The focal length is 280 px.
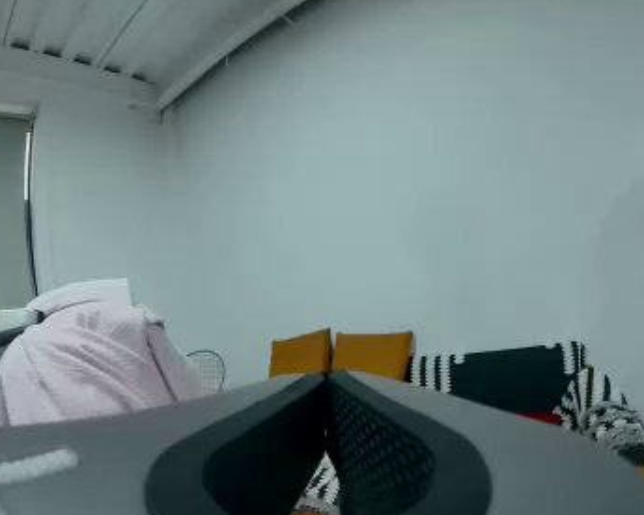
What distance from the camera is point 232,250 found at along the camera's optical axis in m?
1.90

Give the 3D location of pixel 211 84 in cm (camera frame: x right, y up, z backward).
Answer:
(-87.0, 133.5, -190.0)

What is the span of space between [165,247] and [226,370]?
107.4 cm

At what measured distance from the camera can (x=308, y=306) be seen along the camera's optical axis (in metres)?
1.61

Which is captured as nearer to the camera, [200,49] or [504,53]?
[504,53]

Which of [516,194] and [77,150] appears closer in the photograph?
[516,194]

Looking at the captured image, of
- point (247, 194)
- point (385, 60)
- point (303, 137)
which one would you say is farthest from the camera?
point (247, 194)

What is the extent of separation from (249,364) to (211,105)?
76.70 inches

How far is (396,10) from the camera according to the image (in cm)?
114.7

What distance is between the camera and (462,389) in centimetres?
112.3

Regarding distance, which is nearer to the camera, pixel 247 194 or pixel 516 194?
pixel 516 194

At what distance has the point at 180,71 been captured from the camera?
1765 mm

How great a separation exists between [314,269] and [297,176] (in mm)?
543

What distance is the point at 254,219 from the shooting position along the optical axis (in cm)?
177.1

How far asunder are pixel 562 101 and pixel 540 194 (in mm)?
424

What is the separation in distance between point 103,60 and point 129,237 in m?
1.34

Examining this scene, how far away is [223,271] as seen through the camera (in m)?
1.97

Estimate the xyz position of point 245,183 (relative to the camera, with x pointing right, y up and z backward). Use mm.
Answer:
(-507, 483, -1789)

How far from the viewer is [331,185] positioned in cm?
147.1

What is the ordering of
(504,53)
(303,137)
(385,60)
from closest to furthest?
(504,53)
(385,60)
(303,137)

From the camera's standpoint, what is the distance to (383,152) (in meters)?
1.31

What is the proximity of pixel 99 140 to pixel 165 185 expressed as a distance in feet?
2.04

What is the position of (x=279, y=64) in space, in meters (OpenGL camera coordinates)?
(-0.282, 1.227, -1.560)
